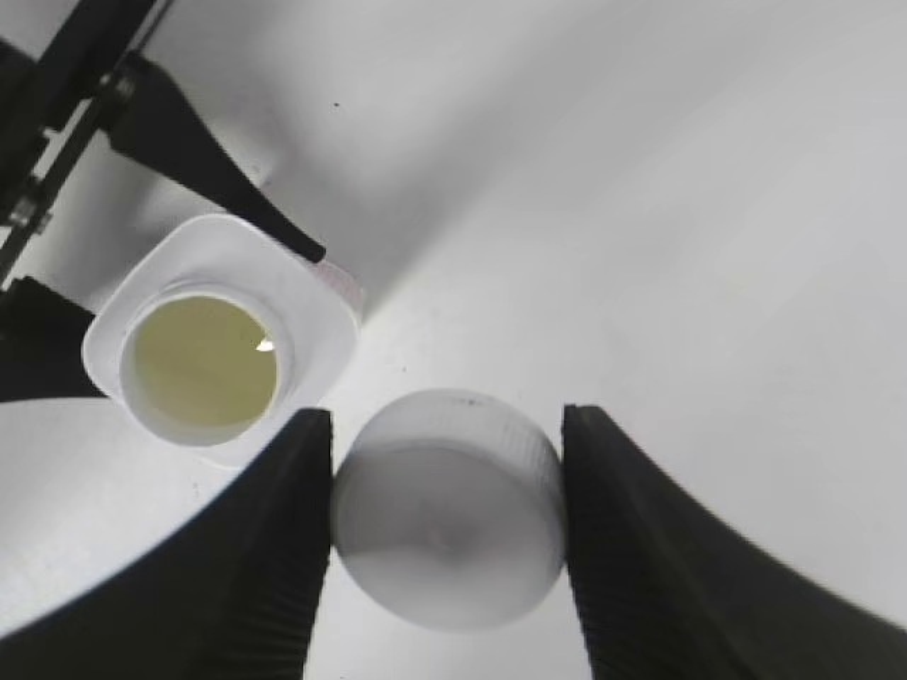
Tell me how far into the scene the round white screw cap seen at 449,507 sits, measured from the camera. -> 0.107 metres
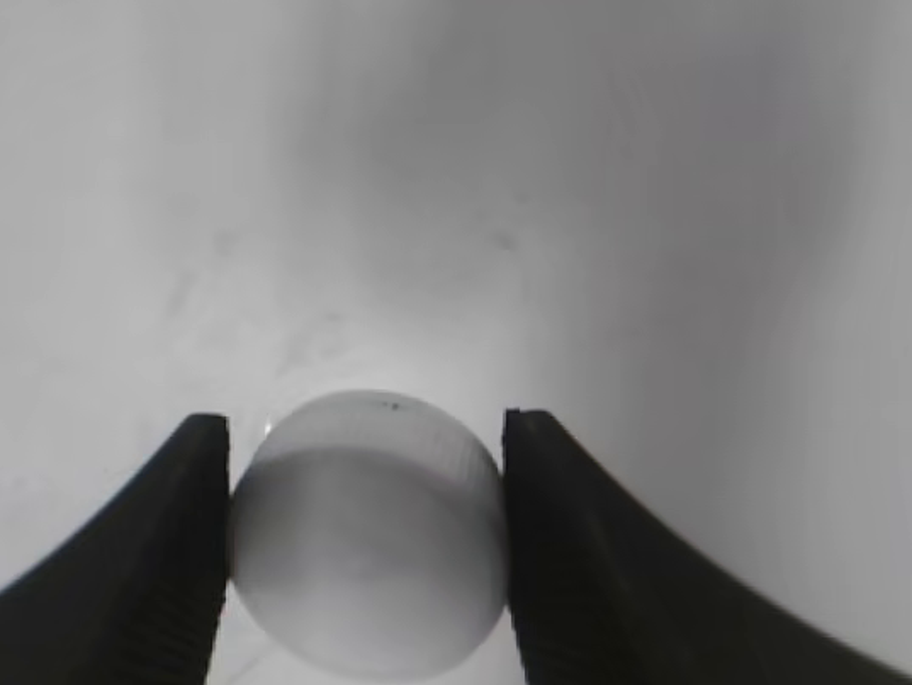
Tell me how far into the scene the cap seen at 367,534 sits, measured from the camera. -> 0.108 metres
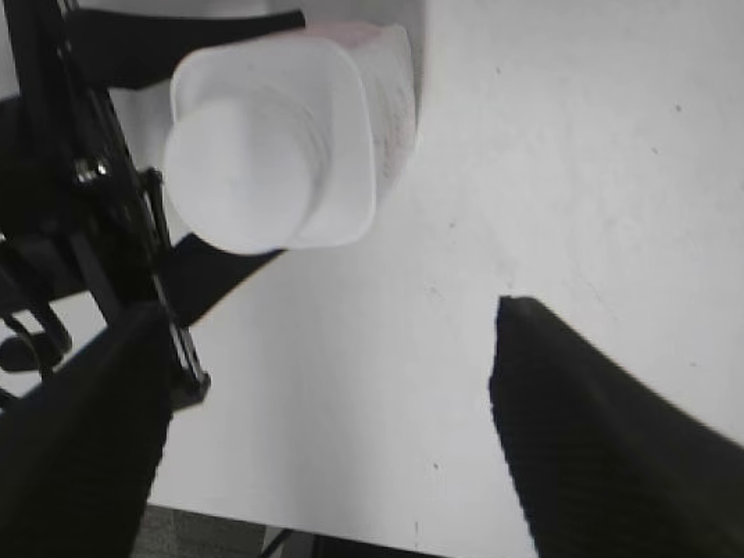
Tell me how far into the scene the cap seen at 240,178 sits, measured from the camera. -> 0.158 metres
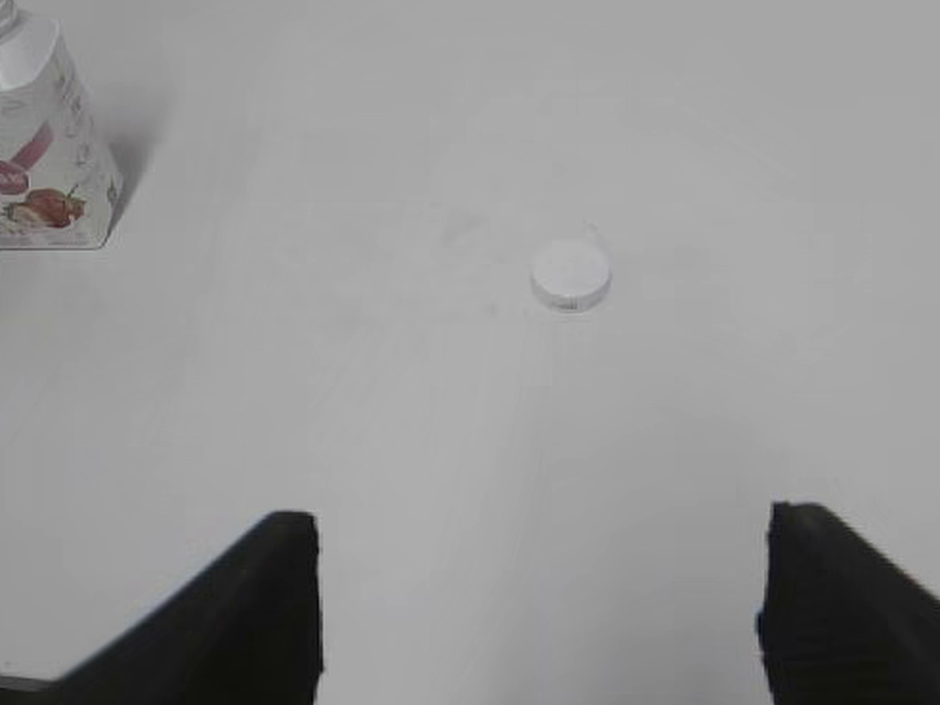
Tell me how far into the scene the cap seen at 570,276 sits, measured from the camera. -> 0.456 metres
